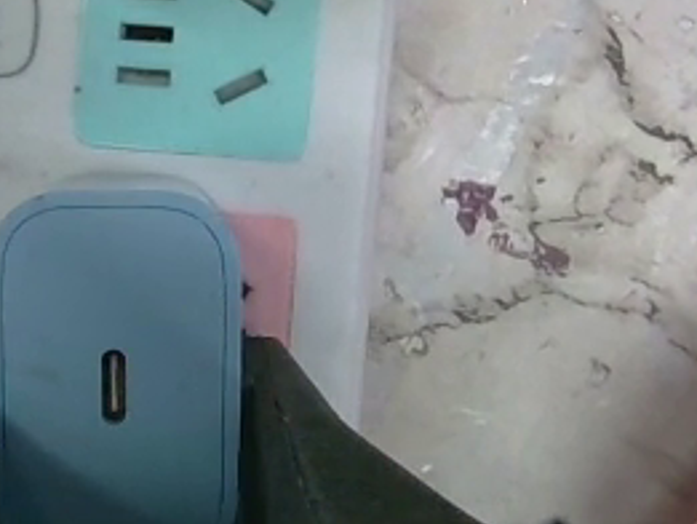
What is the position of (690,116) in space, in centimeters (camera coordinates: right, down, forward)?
(5.8, -2.5, 19.0)

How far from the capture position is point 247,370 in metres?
0.129

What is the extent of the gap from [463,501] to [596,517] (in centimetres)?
2.4

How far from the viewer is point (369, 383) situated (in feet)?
0.621

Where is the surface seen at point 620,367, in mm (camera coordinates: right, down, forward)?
(47, 18, 194)

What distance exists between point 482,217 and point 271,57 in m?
0.057

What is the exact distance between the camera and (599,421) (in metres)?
0.195

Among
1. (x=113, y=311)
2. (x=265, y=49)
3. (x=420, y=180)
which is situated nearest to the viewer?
(x=113, y=311)

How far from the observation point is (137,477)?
0.119 metres

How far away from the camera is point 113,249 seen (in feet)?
0.380

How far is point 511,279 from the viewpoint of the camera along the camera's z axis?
19.0 centimetres

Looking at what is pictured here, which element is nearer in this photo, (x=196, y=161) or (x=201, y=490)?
(x=201, y=490)

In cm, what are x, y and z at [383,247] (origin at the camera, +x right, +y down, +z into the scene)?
(0.5, -0.3, 18.7)

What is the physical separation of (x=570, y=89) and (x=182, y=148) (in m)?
0.074

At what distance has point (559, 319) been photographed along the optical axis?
0.629 ft

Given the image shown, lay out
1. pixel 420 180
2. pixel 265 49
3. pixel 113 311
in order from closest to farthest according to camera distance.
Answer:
pixel 113 311 → pixel 265 49 → pixel 420 180

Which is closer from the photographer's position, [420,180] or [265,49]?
[265,49]

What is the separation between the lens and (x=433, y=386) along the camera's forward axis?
19.1 cm

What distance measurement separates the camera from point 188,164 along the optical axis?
0.485 feet

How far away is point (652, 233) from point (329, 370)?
0.068 metres

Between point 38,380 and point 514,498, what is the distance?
0.345 ft

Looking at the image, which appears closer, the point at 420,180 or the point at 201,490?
the point at 201,490
